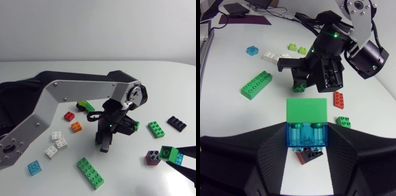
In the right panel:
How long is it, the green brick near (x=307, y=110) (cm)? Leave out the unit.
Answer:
3.2
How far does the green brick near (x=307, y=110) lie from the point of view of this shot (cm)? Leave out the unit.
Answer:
9.6
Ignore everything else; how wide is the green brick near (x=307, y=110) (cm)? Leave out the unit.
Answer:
1.9
